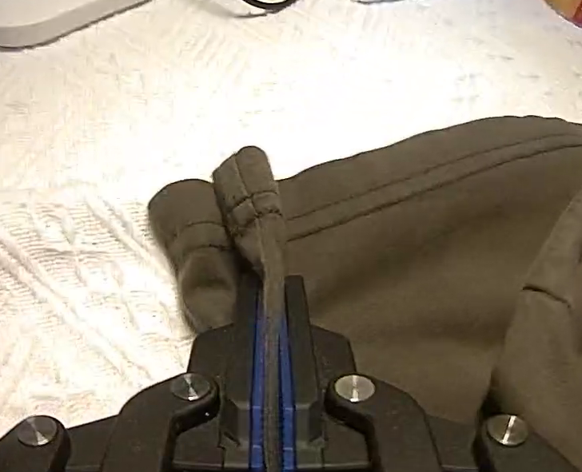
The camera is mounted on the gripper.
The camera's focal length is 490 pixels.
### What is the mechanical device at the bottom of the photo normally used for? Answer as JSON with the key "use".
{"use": "gripping and holding objects"}

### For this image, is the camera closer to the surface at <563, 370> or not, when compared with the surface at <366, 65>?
Yes

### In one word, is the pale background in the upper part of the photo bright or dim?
Bright

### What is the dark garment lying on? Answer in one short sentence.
It is lying on a white textured cloth.

